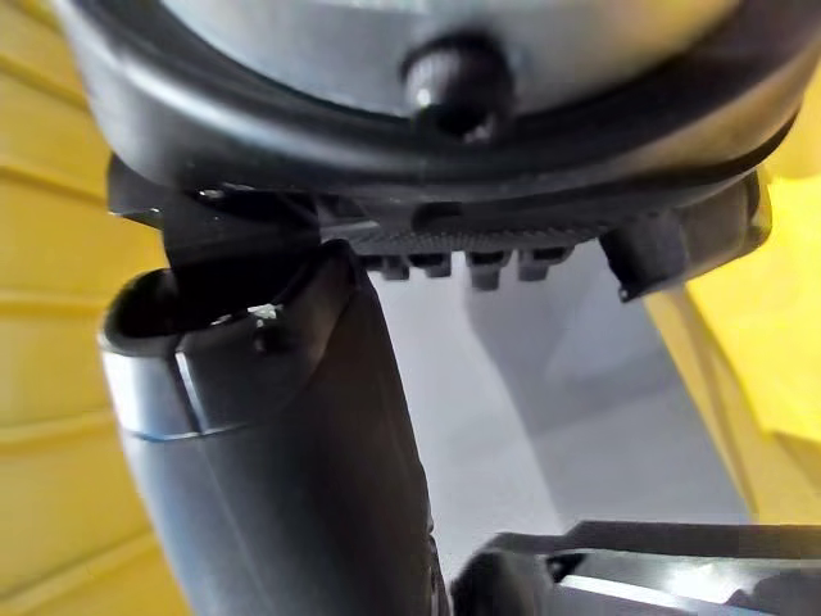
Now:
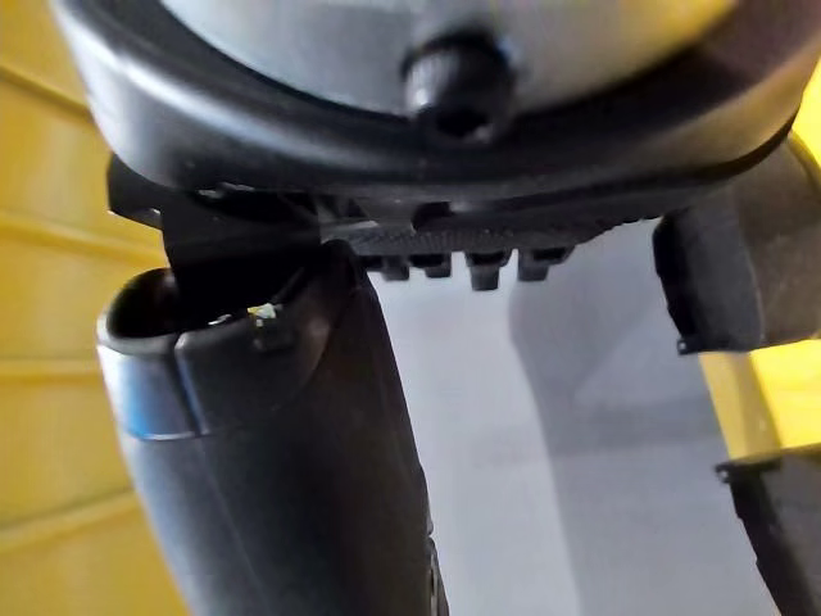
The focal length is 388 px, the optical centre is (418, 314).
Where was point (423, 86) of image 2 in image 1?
moved
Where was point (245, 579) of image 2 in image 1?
moved
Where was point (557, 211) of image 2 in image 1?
on the gripper
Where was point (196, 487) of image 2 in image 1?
moved
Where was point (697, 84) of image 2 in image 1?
on the gripper
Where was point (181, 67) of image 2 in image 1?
on the gripper
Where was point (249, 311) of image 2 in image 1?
on the gripper
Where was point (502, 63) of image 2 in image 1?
on the gripper
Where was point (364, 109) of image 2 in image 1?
moved
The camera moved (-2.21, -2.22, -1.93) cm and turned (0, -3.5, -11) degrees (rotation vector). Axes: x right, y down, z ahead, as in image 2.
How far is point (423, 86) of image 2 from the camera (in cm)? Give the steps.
Match in image 1: it moved, so can't triangulate
Estimated depth ≈ 5.2 cm
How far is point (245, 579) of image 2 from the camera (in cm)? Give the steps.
Match in image 1: it moved, so can't triangulate
Estimated depth ≈ 6.2 cm
